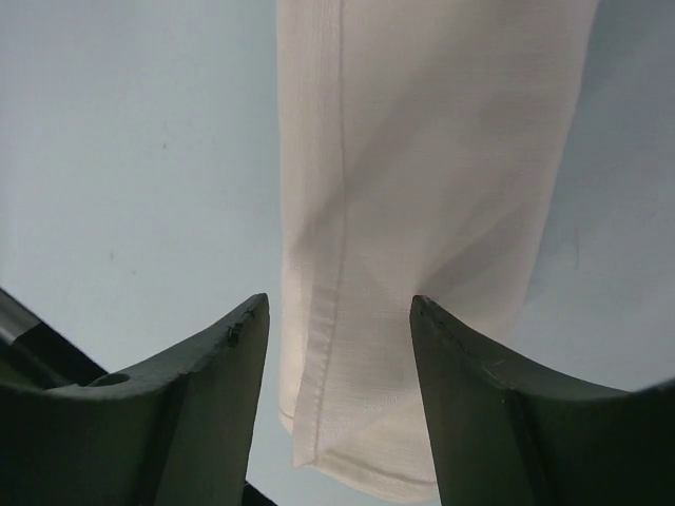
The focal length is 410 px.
Locate the napkin with one point. If it isn't there, say "NOT_FOUND".
(422, 159)
